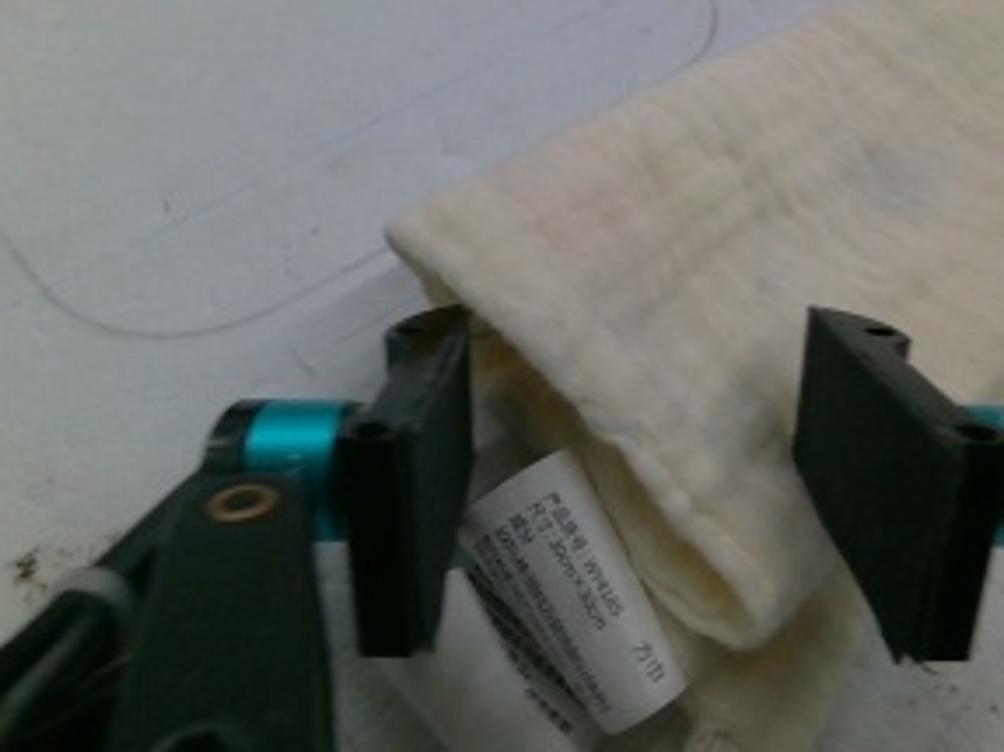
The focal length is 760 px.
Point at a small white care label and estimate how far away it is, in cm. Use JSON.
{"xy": [543, 550], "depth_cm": 8.2}
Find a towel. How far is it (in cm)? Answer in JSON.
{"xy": [935, 166], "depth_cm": 12.8}
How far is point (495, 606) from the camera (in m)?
0.08
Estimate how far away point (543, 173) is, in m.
0.11
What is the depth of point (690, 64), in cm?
15.8
